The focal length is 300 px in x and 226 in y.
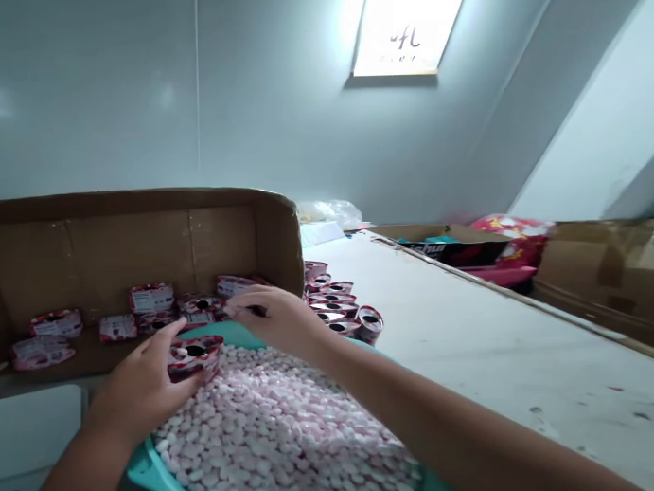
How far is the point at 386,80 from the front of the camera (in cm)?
130.1

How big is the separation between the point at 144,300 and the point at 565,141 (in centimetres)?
189.9

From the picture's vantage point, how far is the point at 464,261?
1521mm

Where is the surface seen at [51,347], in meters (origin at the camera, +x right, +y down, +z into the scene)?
(-0.417, 0.217, 0.337)

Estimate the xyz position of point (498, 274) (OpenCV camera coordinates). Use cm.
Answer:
(61.8, 16.8, 159.3)

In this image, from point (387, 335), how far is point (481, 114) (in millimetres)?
1356

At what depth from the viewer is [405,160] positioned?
5.019ft

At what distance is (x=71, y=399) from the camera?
26.6cm

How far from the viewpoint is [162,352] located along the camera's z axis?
0.809 ft

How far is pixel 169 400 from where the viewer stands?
233 millimetres

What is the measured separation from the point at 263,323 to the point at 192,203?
37.8cm

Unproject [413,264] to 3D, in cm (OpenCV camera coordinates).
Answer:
(21.5, 7.5, 101.7)

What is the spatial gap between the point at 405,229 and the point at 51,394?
1659 millimetres

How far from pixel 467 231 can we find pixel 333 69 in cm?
112.3

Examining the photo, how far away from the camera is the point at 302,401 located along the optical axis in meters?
0.356

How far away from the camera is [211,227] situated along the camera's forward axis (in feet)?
1.887

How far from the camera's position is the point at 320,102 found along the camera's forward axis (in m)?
1.216
